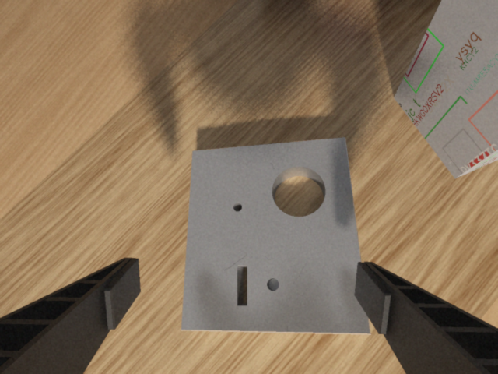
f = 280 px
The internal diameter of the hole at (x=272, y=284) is 0.2 inches.
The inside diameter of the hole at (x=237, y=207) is 0.2 inches.
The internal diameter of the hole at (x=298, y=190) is 1.0 inches.
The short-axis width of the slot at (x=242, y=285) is 0.2 inches.
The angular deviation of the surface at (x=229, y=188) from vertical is 90°.
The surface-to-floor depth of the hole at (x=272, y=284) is 0.4 inches.
